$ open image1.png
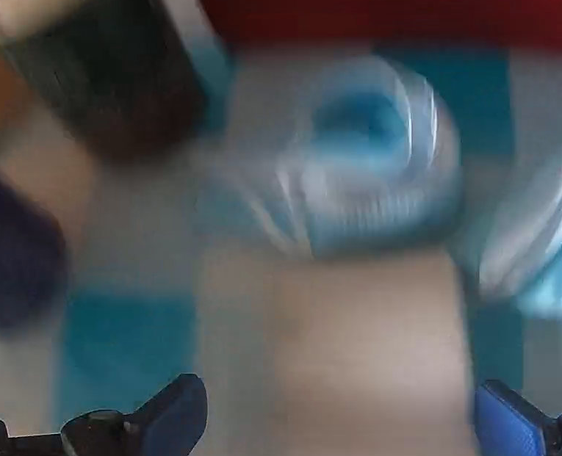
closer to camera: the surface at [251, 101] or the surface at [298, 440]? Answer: the surface at [298, 440]
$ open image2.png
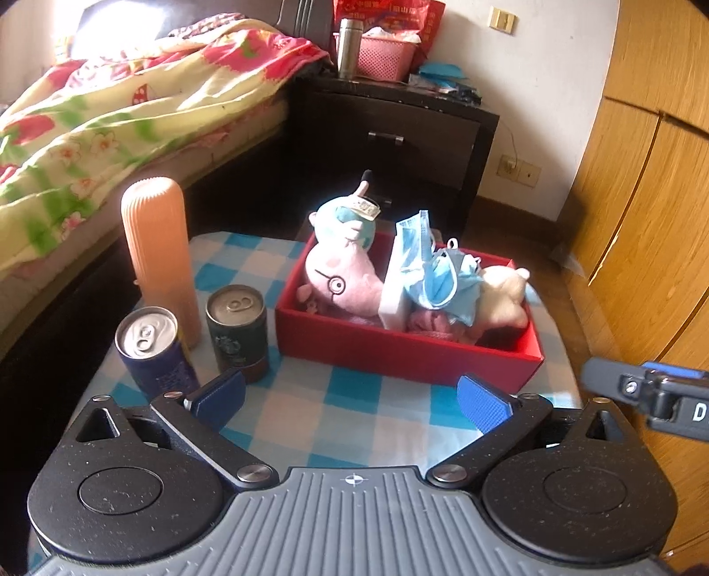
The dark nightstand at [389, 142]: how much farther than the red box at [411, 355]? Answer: 45.1 centimeters
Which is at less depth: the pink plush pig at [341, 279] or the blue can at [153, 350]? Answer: the blue can
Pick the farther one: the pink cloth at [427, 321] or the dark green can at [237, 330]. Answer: the pink cloth
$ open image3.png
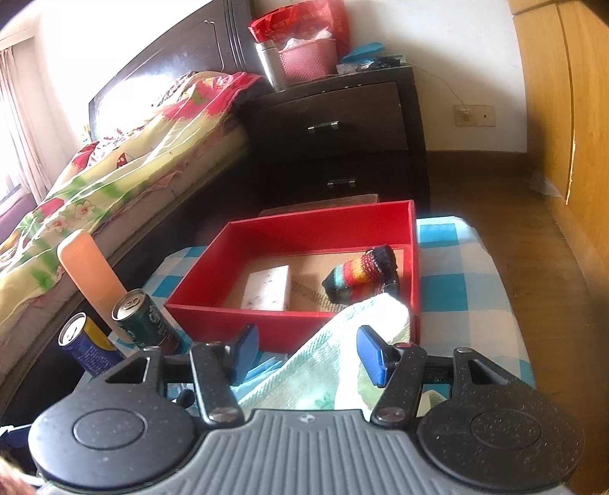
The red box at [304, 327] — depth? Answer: 24.8 centimeters
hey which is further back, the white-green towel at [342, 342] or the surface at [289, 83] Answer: the surface at [289, 83]
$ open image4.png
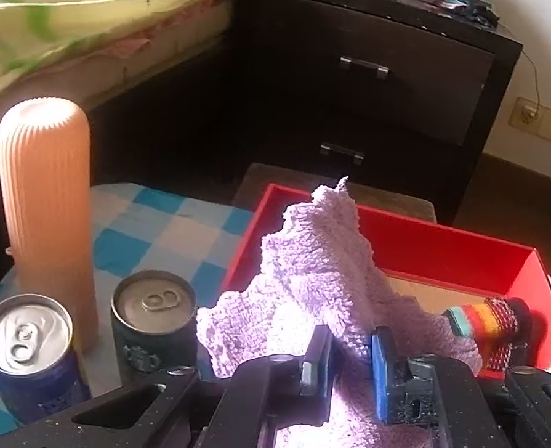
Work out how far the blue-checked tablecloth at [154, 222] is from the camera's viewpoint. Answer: 47.0 centimeters
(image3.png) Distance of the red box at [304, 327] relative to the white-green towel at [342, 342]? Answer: 4.8 centimeters
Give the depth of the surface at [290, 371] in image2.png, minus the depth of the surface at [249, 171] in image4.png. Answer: -28.6 centimeters
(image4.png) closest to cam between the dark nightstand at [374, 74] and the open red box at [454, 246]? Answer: the open red box
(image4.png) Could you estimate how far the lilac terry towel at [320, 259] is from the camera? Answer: 14.2 centimeters
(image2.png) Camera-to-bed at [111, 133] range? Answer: 33.4 centimeters
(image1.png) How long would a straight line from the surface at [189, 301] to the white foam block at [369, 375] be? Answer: 6.4 centimeters
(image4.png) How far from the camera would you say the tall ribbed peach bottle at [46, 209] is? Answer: 24.0 centimeters
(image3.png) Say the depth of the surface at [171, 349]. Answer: 31.4 centimeters
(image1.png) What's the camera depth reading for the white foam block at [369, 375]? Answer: 16.3 centimeters
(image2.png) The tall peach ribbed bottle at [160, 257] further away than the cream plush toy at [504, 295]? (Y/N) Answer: N
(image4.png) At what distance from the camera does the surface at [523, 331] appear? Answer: 33.8 centimeters
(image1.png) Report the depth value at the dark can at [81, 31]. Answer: 13.9 centimeters
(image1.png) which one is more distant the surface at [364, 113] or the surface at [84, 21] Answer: the surface at [364, 113]
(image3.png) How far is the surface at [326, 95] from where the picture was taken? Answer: 66.3 centimeters
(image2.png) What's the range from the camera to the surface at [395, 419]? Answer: 31.4 centimeters
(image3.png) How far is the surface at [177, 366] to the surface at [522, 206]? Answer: 105.7 centimeters
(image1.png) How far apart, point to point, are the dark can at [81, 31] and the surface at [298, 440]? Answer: 13.5 centimeters
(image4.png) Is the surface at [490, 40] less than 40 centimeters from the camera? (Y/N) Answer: N
